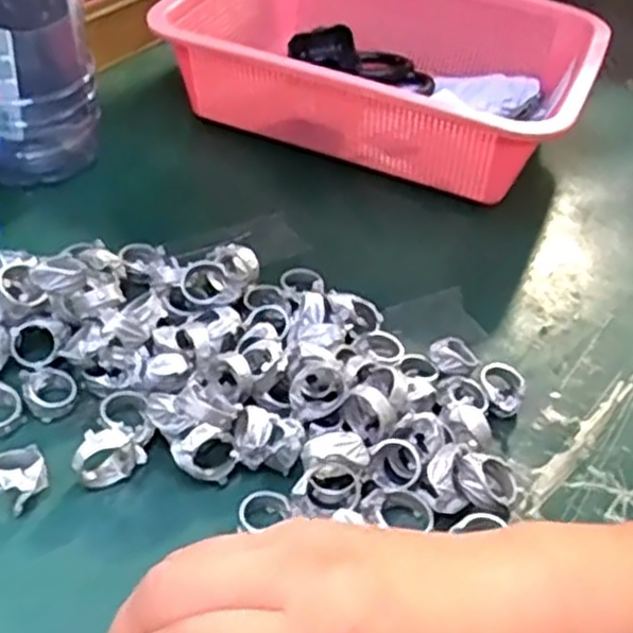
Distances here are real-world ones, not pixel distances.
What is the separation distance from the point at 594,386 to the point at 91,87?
0.37m

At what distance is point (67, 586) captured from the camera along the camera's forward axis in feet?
1.10

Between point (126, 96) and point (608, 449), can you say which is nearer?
point (608, 449)

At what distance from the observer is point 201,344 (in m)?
0.41

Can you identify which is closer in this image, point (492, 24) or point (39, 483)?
point (39, 483)

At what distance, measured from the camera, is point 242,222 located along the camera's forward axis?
0.52 m

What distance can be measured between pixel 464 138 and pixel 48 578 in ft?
1.13

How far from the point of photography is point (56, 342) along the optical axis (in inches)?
16.08

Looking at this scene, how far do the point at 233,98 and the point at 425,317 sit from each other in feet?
0.73

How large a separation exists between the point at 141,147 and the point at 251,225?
0.384 ft

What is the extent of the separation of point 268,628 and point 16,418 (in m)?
0.23

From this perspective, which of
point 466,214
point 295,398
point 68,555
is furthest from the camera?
point 466,214

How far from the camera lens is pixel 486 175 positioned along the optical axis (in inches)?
20.48

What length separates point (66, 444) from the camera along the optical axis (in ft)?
1.23

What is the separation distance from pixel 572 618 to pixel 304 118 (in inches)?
15.61

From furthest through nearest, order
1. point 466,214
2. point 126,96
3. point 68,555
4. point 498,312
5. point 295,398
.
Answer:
point 126,96 > point 466,214 > point 498,312 > point 295,398 > point 68,555

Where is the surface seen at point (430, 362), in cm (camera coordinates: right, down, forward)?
(6.0, 2.4, 42.2)

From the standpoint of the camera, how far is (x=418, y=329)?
45.3cm

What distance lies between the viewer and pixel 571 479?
1.279 ft

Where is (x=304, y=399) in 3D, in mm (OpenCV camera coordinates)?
(-6, 40, 388)

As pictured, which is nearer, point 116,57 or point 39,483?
point 39,483

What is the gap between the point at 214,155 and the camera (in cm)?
57.6

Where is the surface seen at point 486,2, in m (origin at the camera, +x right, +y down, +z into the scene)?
(0.136, -0.251, 0.634)
